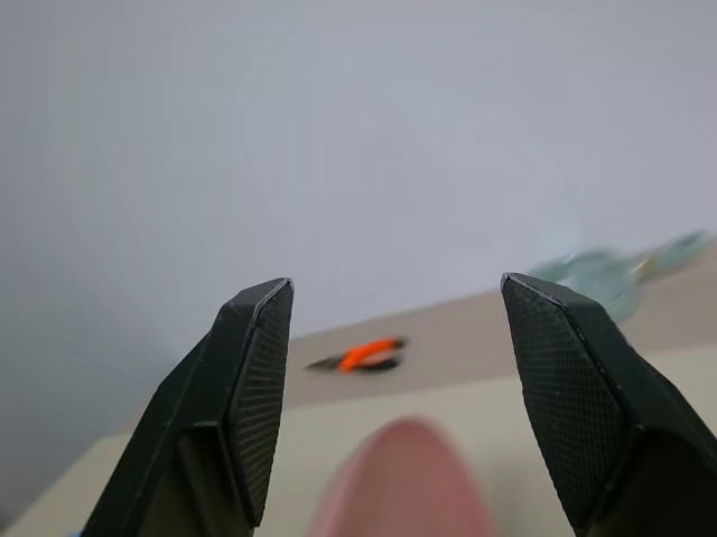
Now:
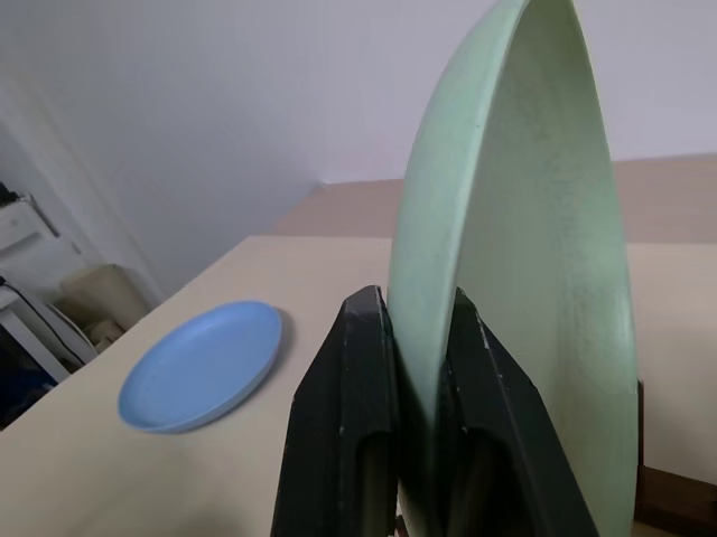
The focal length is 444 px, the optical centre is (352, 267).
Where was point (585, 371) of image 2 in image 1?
out of view
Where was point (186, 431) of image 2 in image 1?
out of view
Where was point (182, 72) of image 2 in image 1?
[35, 292]
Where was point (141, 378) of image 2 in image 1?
out of view
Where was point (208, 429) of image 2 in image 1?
out of view
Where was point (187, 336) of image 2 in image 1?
out of view
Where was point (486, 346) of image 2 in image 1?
on the gripper
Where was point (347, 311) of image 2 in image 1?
on the gripper
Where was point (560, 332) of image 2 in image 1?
out of view
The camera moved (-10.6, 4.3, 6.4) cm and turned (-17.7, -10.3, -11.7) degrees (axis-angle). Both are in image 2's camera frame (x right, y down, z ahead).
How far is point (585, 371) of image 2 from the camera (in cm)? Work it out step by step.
In image 1: out of view, so can't triangulate
Depth ≈ 19.5 cm
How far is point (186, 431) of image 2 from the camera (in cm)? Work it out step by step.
In image 1: out of view, so can't triangulate
Depth ≈ 42.1 cm
